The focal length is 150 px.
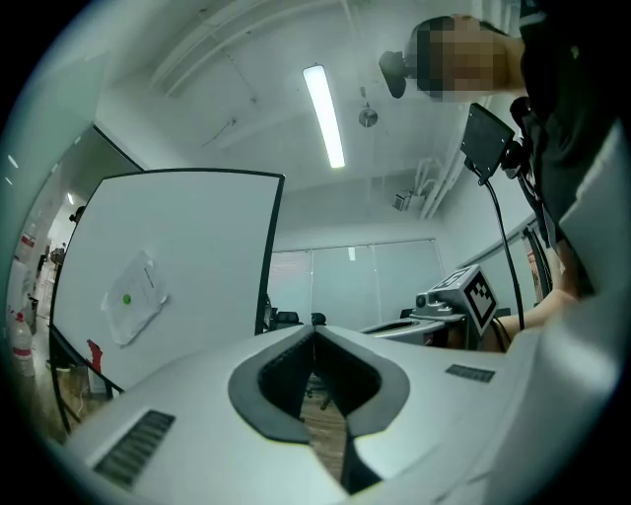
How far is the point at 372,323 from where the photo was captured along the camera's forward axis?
2.097m

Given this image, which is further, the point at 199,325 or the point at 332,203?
the point at 332,203

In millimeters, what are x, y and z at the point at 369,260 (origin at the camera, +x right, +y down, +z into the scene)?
(921, 158, 2432)

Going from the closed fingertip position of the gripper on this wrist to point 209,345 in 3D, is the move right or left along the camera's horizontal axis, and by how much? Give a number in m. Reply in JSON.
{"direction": "left", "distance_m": 0.284}

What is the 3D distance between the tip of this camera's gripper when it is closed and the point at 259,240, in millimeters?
382

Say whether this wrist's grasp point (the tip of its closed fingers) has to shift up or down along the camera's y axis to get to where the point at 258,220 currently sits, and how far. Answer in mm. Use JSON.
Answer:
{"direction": "up", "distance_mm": 155}

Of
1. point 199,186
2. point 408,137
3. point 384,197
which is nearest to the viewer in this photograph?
point 199,186

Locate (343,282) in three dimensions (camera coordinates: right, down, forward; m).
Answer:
(0.481, 0.520, 2.434)

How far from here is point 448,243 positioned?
2091 millimetres

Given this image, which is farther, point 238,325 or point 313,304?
point 313,304

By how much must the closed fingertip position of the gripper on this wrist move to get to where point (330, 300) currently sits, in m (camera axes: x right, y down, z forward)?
(0.257, 0.759, 2.286)

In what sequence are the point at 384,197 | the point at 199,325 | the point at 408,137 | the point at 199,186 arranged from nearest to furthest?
the point at 199,325 < the point at 199,186 < the point at 408,137 < the point at 384,197

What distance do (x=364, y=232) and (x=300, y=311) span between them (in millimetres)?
1804

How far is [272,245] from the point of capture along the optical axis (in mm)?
438

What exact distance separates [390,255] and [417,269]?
0.501 meters

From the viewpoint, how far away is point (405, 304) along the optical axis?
2043 mm

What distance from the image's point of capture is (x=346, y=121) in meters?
1.679

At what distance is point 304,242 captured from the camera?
287.2 centimetres

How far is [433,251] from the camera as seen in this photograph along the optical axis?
2.155m

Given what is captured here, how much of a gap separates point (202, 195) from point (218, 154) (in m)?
2.346

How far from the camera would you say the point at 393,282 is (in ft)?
7.238

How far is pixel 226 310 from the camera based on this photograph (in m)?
0.348

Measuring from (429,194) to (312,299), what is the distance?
8.484 feet

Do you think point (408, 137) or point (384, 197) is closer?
point (408, 137)

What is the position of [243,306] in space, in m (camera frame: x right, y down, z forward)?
(-0.192, 0.146, 0.362)

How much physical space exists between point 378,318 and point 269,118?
3.320m

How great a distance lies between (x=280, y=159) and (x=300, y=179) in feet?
1.861
